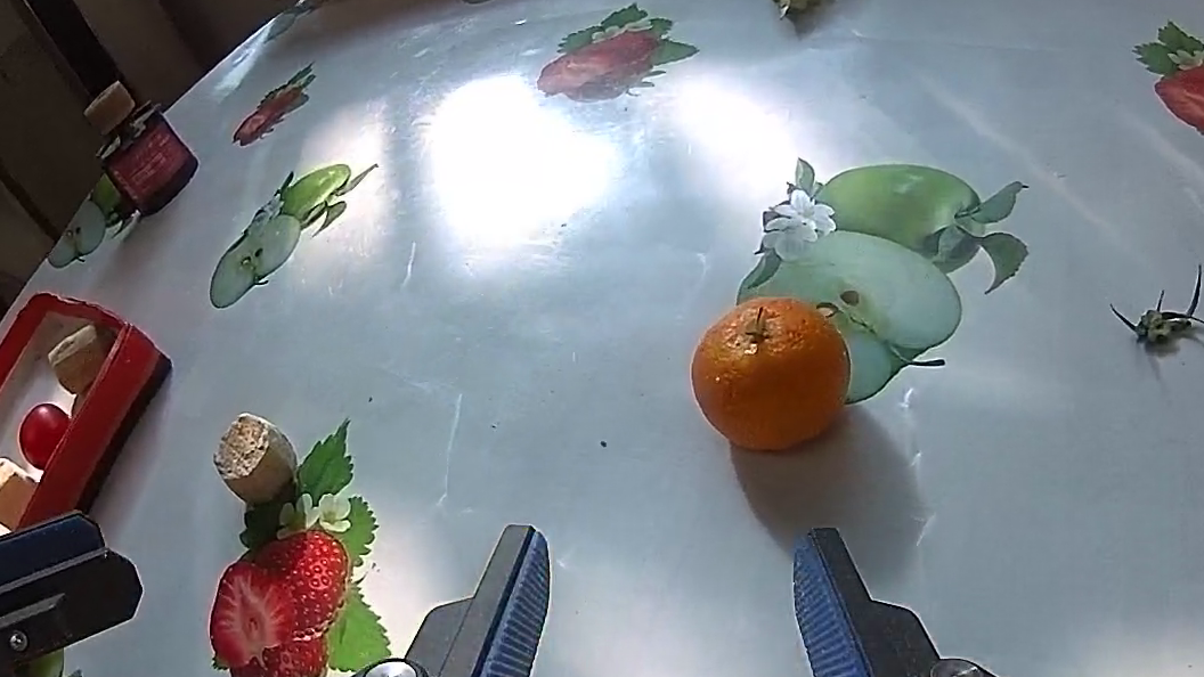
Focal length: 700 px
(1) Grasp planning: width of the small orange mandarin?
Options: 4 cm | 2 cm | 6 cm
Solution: 4 cm
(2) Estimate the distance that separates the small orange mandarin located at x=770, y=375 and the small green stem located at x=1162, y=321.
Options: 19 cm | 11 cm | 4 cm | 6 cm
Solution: 11 cm
